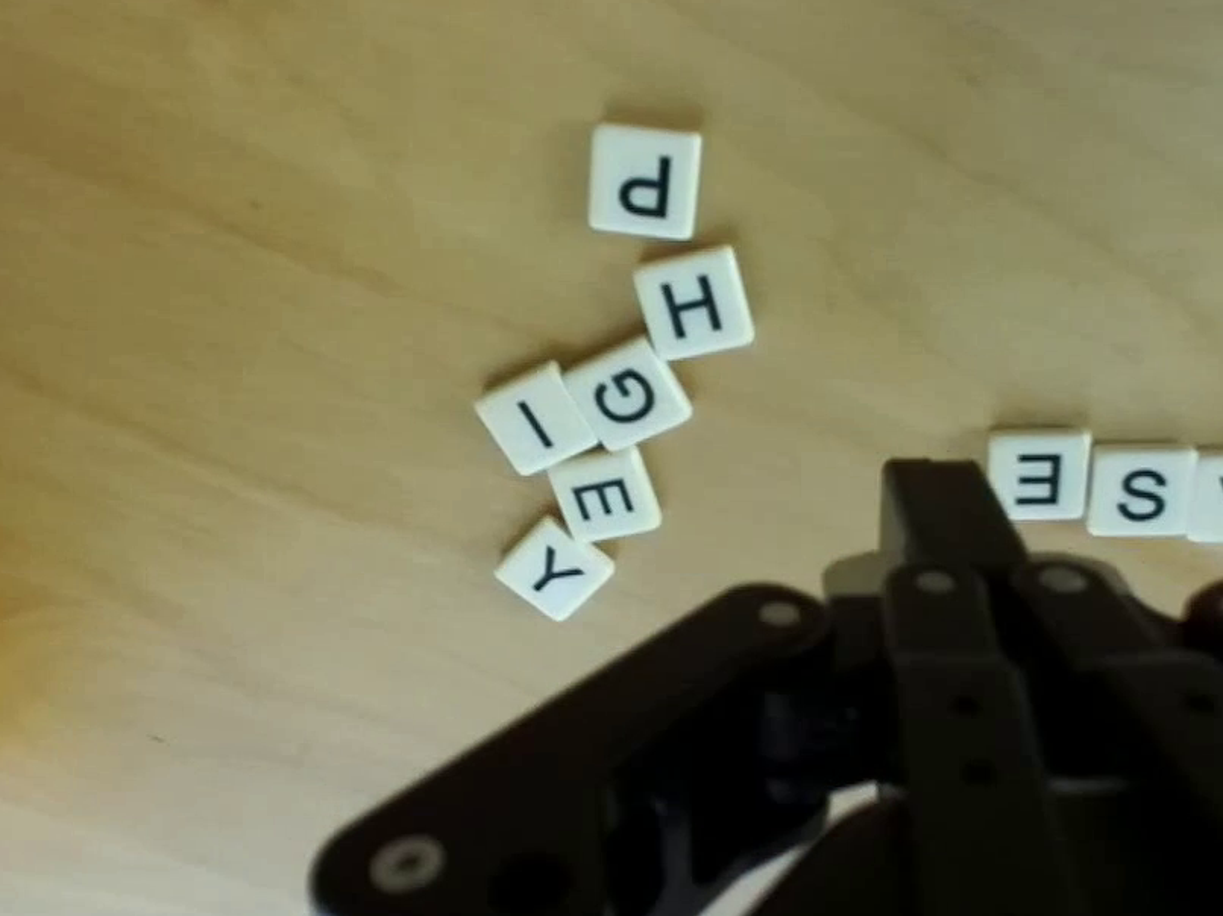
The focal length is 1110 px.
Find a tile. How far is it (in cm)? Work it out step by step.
Pixel: (528, 411)
Opposite edges: (512, 380), (555, 463)
Apparent size = √((555 - 512)² + (463 - 380)²) = 93 px
Actual size ≈ 1.9 cm
Depth = focal length × actual size / apparent size = 1110 × 1.9 / 93 = 22.7 cm
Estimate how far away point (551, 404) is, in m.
0.21
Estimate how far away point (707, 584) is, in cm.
23.6
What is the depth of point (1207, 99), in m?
0.18
